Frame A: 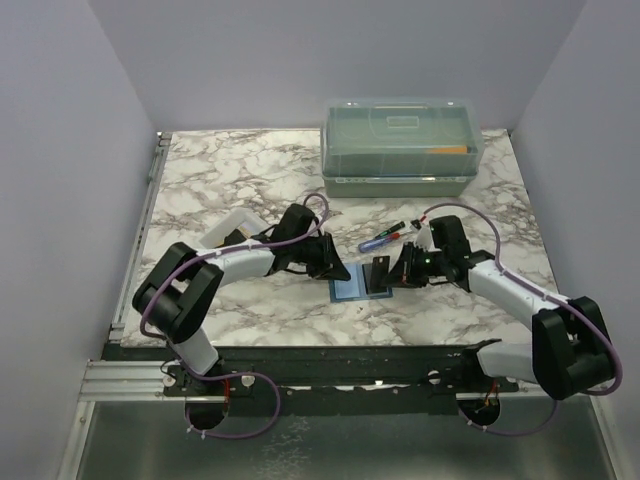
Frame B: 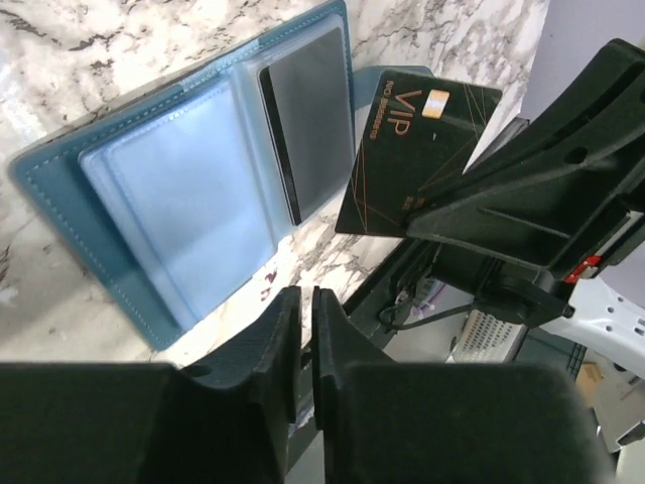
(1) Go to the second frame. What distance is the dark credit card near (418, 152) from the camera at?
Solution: The depth is 17.8 cm.
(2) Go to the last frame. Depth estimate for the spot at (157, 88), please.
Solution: Approximately 13.6 cm.
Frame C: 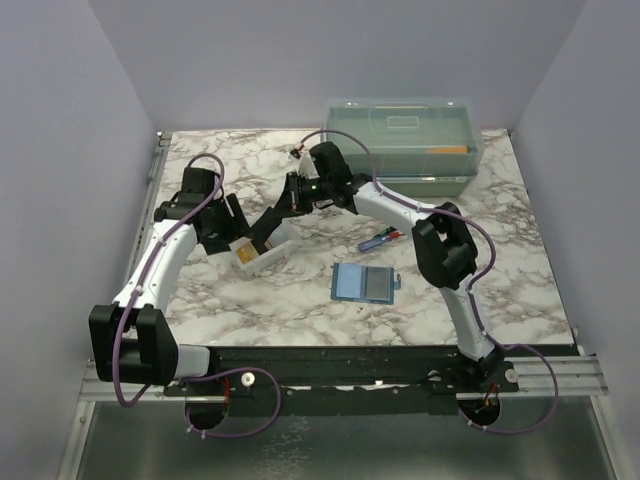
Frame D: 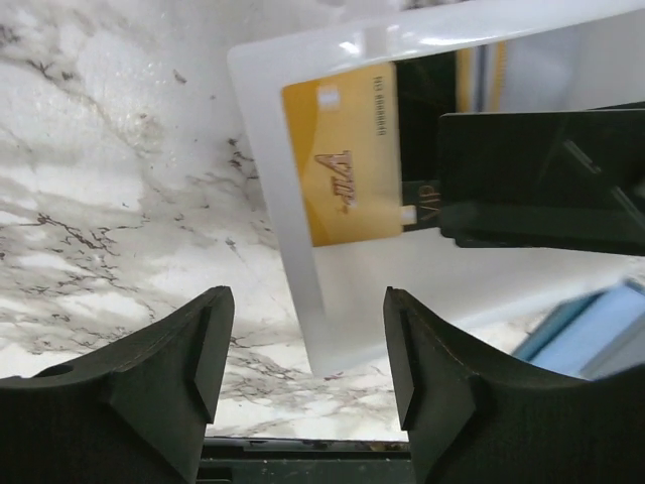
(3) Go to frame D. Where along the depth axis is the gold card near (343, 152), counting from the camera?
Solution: It's about 17.9 cm away.
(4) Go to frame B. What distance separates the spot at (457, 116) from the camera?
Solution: 16.8 cm.
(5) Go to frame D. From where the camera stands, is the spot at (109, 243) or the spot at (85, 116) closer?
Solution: The spot at (85, 116) is closer to the camera.
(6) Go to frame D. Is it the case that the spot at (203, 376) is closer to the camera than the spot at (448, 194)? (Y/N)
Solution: Y
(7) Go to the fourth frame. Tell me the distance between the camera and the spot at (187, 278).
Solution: Roughly 21.3 cm from the viewpoint.
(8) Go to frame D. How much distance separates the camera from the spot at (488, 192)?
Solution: It's roughly 14.8 cm from the lens.
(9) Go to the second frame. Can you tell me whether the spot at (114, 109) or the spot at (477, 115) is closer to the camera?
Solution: The spot at (114, 109), it seems.
